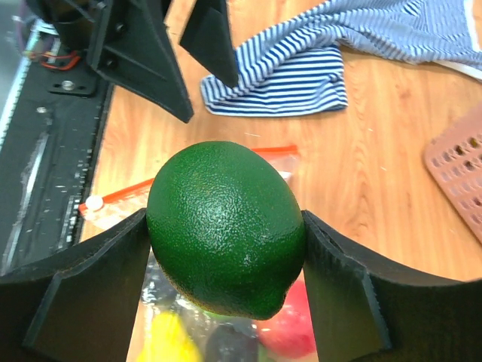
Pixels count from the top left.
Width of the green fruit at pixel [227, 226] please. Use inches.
Approx. 2.8 in
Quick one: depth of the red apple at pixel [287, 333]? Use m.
Approx. 0.286 m
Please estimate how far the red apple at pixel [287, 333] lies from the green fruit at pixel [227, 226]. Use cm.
Approx. 23.1 cm
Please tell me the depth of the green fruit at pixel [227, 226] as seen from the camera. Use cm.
Approx. 10.5 cm
